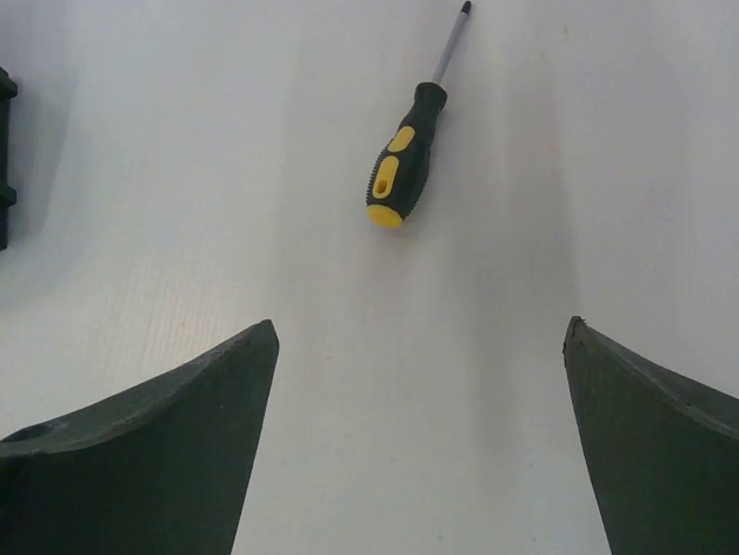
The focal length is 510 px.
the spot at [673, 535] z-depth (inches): 3.2
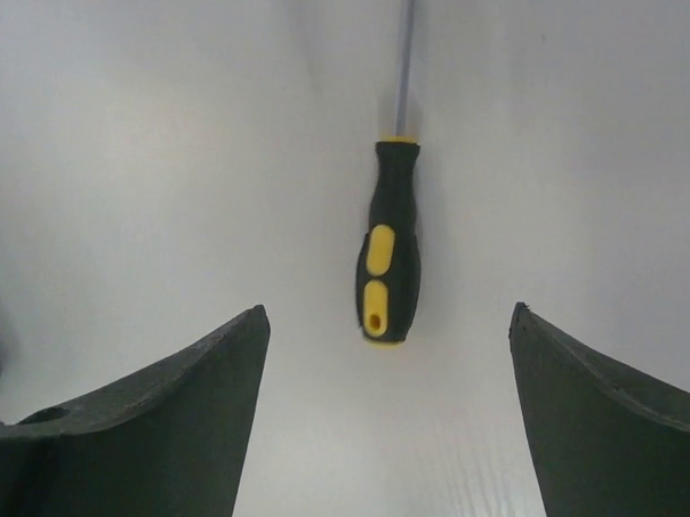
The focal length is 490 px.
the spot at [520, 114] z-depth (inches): 7.1
